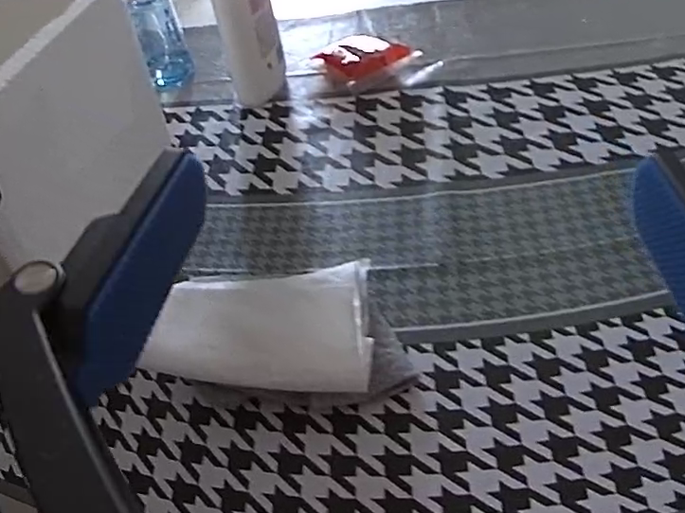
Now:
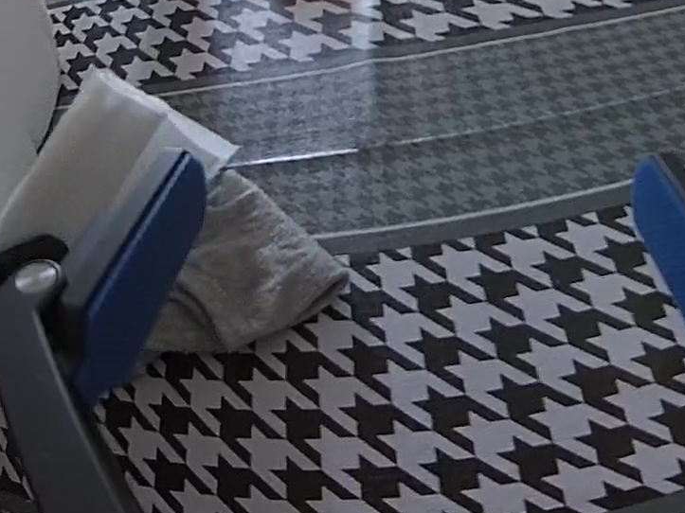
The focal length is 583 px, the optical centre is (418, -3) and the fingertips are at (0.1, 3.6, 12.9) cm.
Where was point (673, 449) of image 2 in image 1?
[670, 483]
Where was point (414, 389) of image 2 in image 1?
[483, 440]
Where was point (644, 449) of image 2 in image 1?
[649, 483]
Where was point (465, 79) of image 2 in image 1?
[521, 212]
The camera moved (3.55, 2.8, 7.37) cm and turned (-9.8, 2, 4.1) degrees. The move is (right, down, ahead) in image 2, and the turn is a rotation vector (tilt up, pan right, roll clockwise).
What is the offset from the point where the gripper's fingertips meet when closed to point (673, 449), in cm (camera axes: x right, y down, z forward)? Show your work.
Match in image 1: (670, 483)
Lens distortion: too large to triangulate
Depth ~ 12.6 cm
Right of the camera ~ 7.9 cm
Down from the camera ~ 14.0 cm
From the fingertips = (right, down, depth) - fingertips = (7.9, 14.0, 12.6) - (0.1, 3.6, 12.9) = (7.8, 10.4, -0.3) cm
Would closing now pinch that exact spot? no
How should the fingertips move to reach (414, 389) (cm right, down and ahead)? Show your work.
Match in image 1: (483, 440)
Lens distortion: too large to triangulate
Depth ~ 16.1 cm
Right of the camera ~ -0.1 cm
Down from the camera ~ 13.0 cm
From the fingertips = (right, down, depth) - fingertips = (-0.1, 13.0, 16.1) - (0.1, 3.6, 12.9) = (-0.2, 9.4, 3.2) cm
Would closing now pinch that exact spot? no
